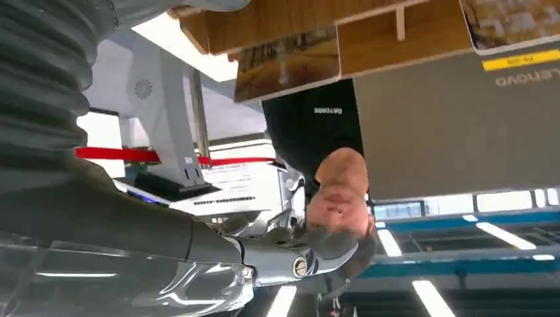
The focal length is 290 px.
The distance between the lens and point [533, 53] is 30 cm.
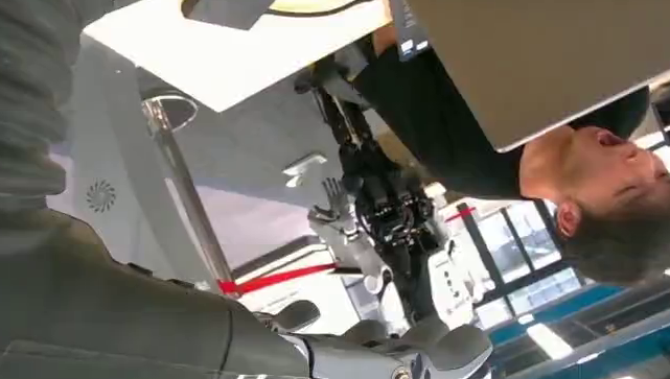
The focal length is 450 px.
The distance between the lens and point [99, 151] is 133 cm.
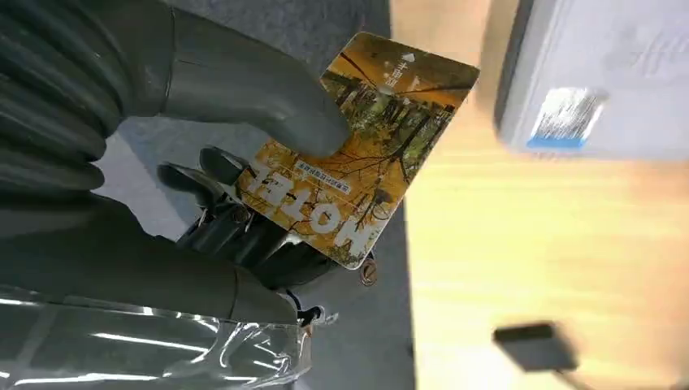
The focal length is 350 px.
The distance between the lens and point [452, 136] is 19 cm.
